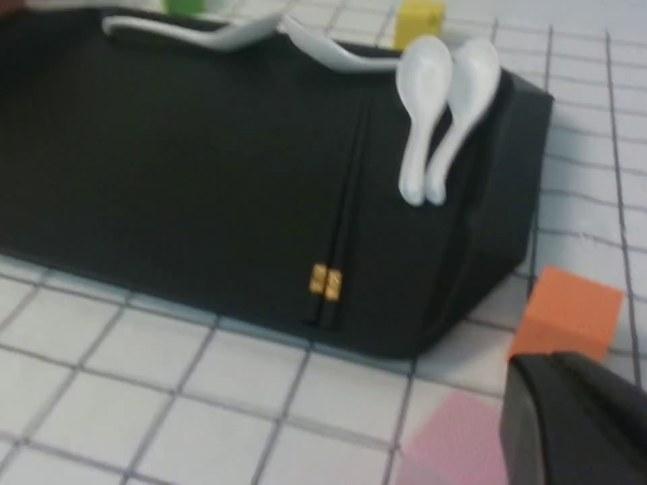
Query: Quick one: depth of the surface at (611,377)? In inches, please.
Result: around 4.2 inches
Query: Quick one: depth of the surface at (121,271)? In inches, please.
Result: around 12.3 inches
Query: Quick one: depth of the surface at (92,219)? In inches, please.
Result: around 13.6 inches
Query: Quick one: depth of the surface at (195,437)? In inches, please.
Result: around 9.7 inches
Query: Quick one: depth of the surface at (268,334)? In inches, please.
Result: around 11.4 inches
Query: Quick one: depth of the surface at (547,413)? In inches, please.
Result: around 3.7 inches
